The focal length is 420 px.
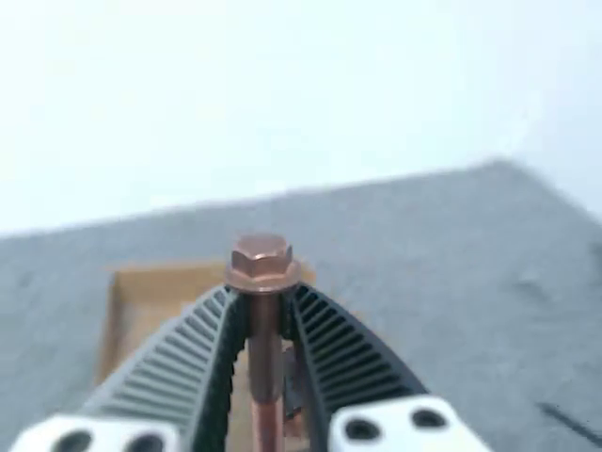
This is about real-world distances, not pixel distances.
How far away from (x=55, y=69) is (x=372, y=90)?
31.4 cm

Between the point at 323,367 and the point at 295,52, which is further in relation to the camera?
the point at 295,52

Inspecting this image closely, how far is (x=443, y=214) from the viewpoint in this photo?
490 mm

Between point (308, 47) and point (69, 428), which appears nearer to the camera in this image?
point (69, 428)

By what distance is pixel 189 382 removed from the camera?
0.085 meters

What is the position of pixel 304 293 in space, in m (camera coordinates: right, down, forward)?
(0.002, 0.018, 0.120)

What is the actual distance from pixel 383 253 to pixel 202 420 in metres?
0.367

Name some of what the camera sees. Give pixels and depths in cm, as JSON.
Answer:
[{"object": "bolt", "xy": [261, 265], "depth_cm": 11.5}]

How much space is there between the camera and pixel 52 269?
0.351 m

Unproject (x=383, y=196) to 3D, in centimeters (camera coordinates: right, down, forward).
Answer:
(10.0, -3.9, 50.2)

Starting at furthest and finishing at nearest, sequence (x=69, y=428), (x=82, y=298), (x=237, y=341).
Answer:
(x=82, y=298) > (x=237, y=341) > (x=69, y=428)

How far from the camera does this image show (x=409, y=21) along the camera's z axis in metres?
0.442

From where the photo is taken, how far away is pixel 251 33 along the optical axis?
390 millimetres

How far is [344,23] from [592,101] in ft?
1.188

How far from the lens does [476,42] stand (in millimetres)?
494

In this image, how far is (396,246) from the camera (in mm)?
441

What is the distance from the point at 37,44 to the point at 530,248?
0.501 m

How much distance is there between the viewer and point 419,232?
1.520 feet
